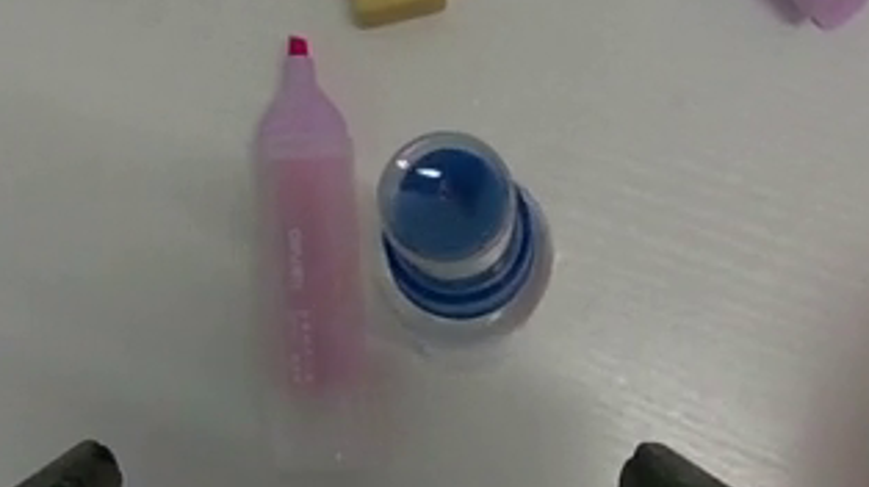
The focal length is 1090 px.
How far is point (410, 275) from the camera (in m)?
0.157
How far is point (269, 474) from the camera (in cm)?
26.0
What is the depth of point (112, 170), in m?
0.270
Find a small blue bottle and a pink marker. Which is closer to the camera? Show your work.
Small blue bottle: at (463, 233), depth: about 13.5 cm
Pink marker: at (316, 305), depth: about 25.9 cm
Depths: 13.5 < 25.9
Answer: small blue bottle
